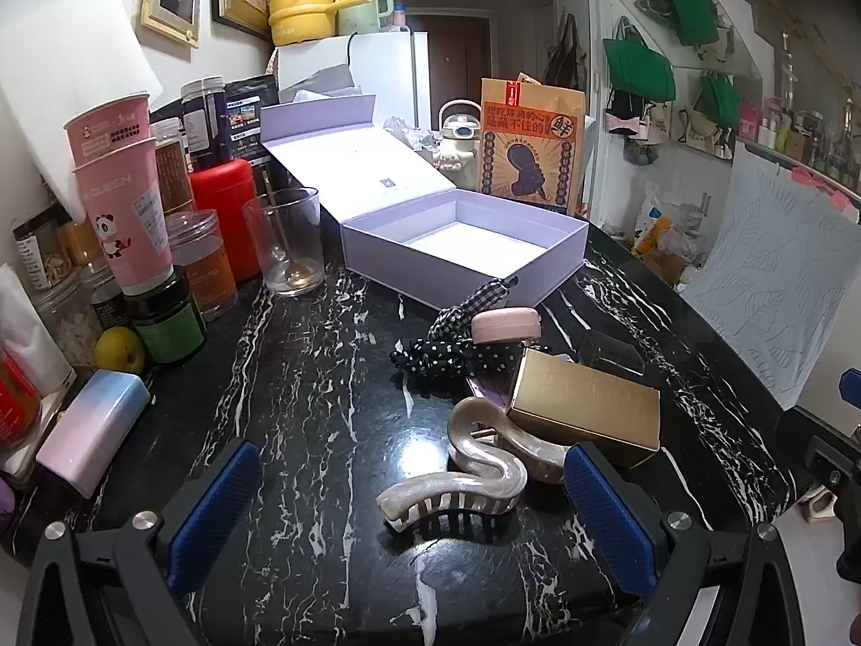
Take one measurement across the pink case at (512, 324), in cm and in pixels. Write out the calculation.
True size ≈ 4.8 cm
Opposite edges: (471, 328), (540, 322)
Size in pixels = √((540 - 471)² + (328 - 322)²) = 69 px
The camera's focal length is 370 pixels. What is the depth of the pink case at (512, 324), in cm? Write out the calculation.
Depth = focal length × true size / size in pixels = 370 × 4.8 / 69 = 25.7 cm
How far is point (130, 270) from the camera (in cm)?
25.5
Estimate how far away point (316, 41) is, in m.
0.884
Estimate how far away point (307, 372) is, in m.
0.300
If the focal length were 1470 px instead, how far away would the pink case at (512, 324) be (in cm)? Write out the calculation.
Depth = focal length × true size / size in pixels = 1470 × 4.8 / 69 = 102.3 cm
